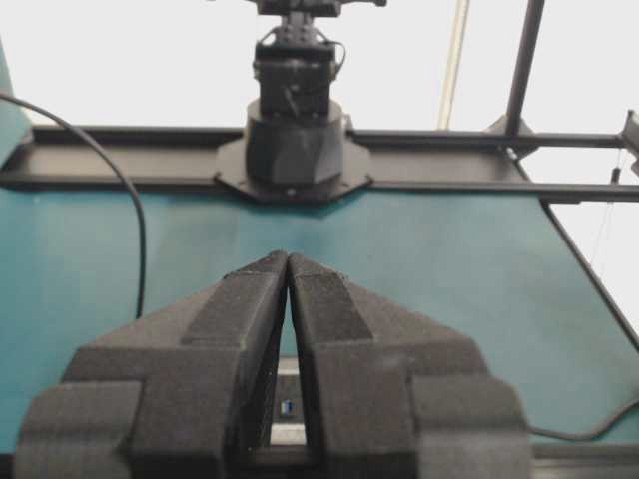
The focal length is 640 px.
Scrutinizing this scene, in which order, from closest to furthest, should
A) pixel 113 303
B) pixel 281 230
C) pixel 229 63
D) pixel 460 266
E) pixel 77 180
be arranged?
pixel 113 303 → pixel 460 266 → pixel 281 230 → pixel 77 180 → pixel 229 63

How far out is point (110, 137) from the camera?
942 mm

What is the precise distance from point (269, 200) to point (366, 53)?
598 millimetres

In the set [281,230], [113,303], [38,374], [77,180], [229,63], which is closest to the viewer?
[38,374]

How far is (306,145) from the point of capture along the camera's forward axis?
741 mm

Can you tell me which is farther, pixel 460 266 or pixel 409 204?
pixel 409 204

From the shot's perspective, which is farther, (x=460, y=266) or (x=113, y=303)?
(x=460, y=266)

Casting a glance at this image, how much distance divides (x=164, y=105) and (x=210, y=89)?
9.9 centimetres

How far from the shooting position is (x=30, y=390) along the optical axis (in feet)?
1.693

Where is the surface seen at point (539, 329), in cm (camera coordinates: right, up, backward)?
(21.6, -8.7, -58.9)

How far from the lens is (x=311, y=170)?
0.766 meters

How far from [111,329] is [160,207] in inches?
9.16

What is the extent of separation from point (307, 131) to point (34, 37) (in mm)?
745

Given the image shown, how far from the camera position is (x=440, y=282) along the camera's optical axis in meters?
0.651

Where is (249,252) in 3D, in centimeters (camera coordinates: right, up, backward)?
(-6.4, -1.9, -69.6)

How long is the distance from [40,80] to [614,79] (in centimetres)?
107.4

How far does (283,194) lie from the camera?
0.778 m

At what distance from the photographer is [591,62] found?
1.114m

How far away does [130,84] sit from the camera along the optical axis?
4.045 ft

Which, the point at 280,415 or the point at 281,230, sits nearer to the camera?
the point at 280,415

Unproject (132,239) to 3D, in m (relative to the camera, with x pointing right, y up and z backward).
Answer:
(-0.198, -0.004, -0.718)

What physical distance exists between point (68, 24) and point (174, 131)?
0.425 m

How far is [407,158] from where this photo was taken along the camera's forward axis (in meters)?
0.898
